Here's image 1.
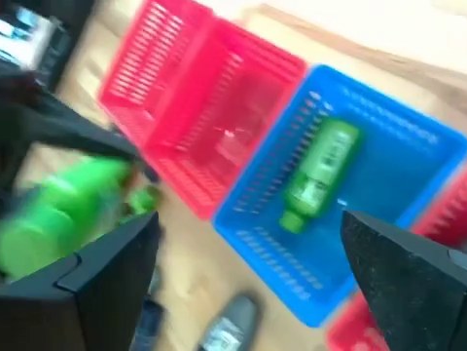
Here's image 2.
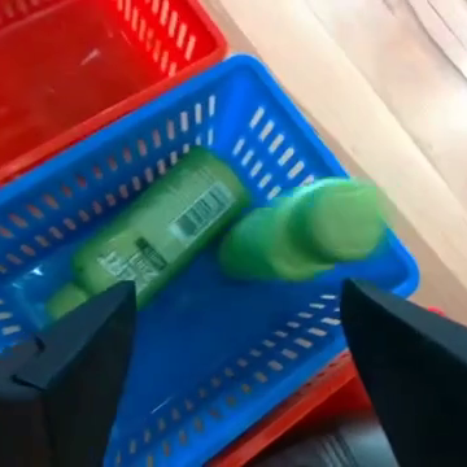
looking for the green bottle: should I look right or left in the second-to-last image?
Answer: right
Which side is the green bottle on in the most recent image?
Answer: left
